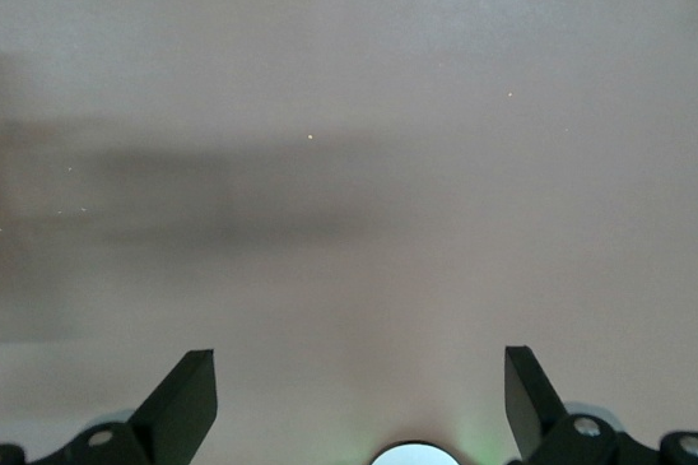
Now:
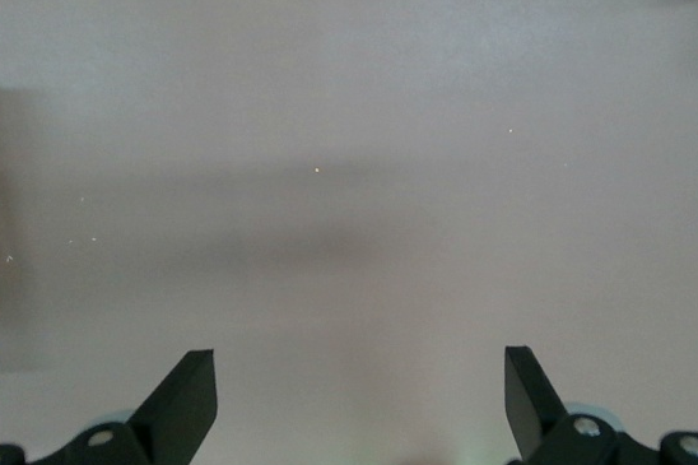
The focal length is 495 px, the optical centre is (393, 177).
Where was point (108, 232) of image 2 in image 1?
[98, 202]
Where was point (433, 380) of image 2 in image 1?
[431, 348]
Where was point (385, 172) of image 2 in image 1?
[380, 138]
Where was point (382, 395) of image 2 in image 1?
[380, 364]
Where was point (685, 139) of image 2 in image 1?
[690, 102]
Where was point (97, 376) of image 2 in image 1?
[92, 347]
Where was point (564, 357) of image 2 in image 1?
[563, 324]
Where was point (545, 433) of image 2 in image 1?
on the gripper
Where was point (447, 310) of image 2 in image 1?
[445, 278]
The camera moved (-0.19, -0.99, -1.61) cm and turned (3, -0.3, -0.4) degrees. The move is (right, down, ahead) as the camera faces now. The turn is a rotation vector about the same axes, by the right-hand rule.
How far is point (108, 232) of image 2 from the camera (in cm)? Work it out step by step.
In image 1: (98, 202)
Lens distortion: small
With the camera's turn undone = (98, 202) rotated by (-3, 0.3, 0.4) degrees = (100, 226)
Shift in x = 100 − 108 = -8 px, too small to triangulate
Depth by eye ≈ 64.7 cm
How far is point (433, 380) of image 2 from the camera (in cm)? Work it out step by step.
In image 1: (431, 348)
Lens distortion: small
With the camera's turn undone = (431, 348) rotated by (-3, 0.3, 0.4) degrees = (433, 378)
Shift in y = 378 − 380 = -2 px, too small to triangulate
Depth by eye ≈ 66.4 cm
